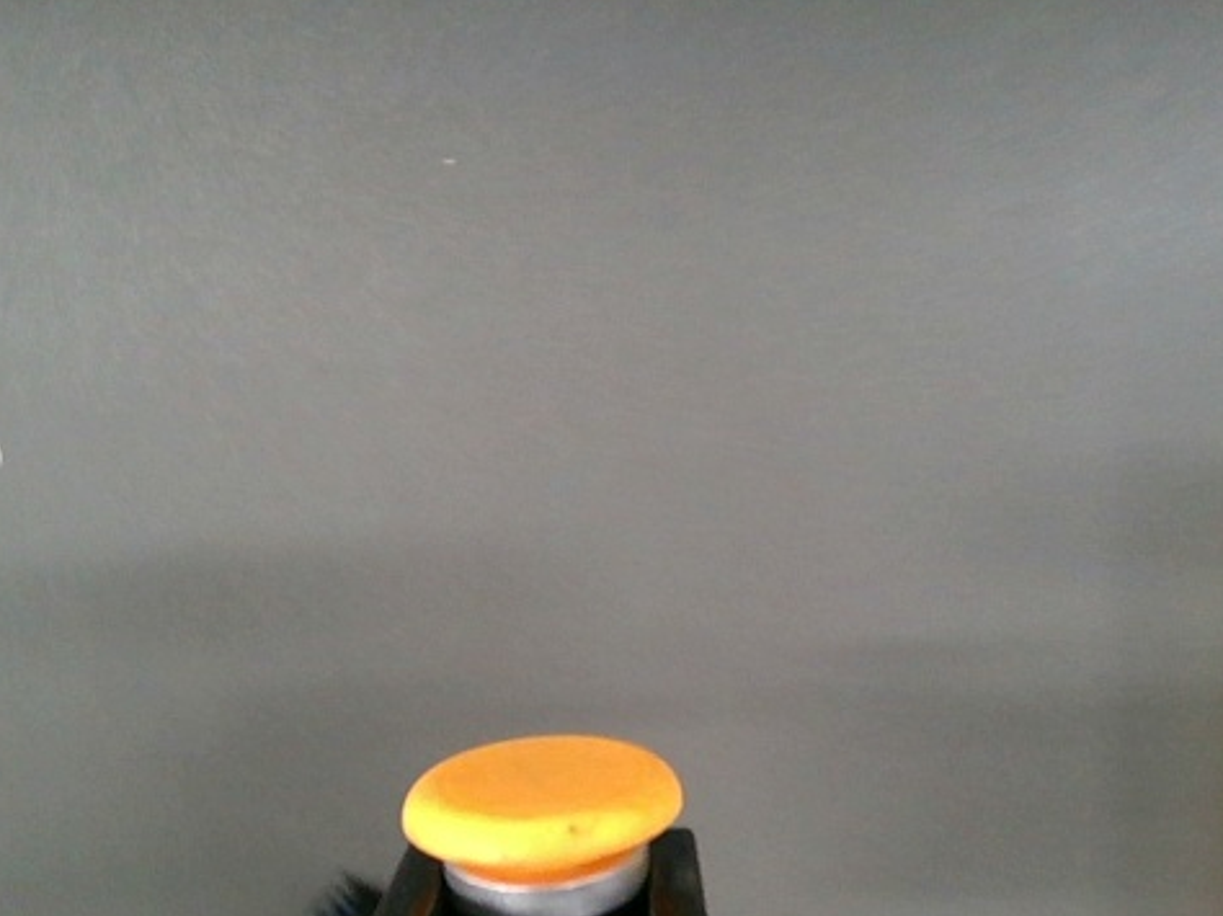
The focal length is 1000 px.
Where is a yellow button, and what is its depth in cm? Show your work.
Position in the image: (553, 808)
Edges: (403, 810), (679, 810)
Apparent size = 679 − 403 = 276 px
Real size ≈ 3.8 cm
Distance from the camera = focal length × real size ÷ apparent size = 1000 × 3.8 ÷ 276 = 13.8 cm
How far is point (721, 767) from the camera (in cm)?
30.8
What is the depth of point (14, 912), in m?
0.34
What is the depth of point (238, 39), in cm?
27.4
